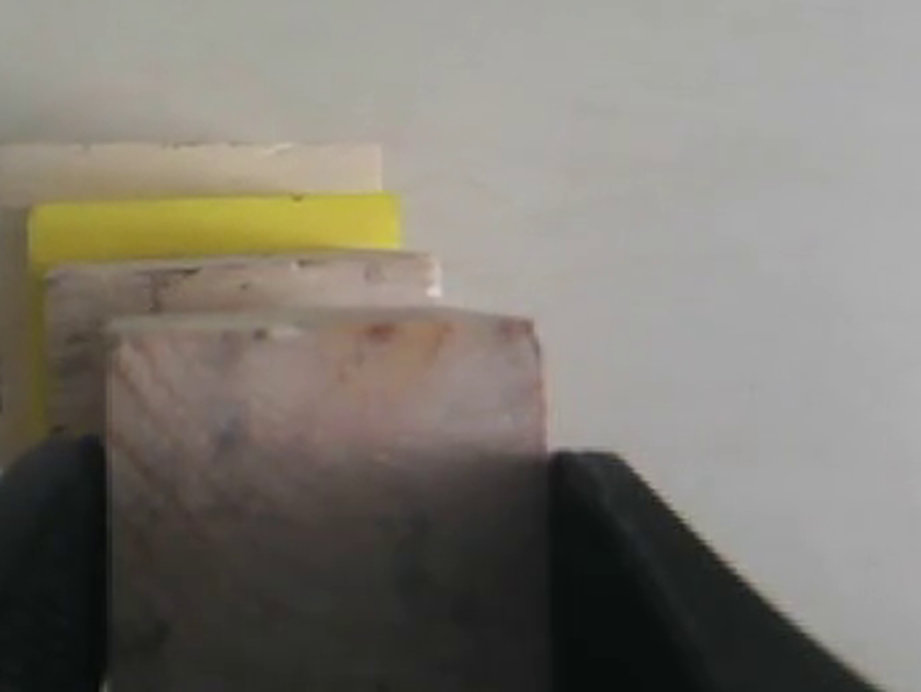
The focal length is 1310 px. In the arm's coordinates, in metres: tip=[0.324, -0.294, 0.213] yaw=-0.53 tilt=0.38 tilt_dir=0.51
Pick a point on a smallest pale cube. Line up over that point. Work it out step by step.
Smallest pale cube: pixel (335, 487)
Going straight down, the gripper lands at: (344, 545)
Error right in the picture ≈ -0.003 m
Error up in the picture ≈ 0.007 m
Picture right, in the arm's axes = (cos(yaw), sin(yaw)) = (cos(-0.53), sin(-0.53)) = (0.863, -0.506)
Picture up, in the arm's axes = (-sin(yaw), cos(yaw)) = (0.506, 0.863)
Move = error right × picture right + error up × picture up = -0.003 × (0.863, -0.506) + 0.007 × (0.506, 0.863) = (0.001, 0.008) m
Goal = tip + move = (0.324, -0.294) + (0.001, 0.008) = (0.325, -0.286) m
Length of the move = √(0.001² + 0.008²) = 0.008 m
Lined up before the move (within 0.02 m)? 0.008 < 0.02, so yes
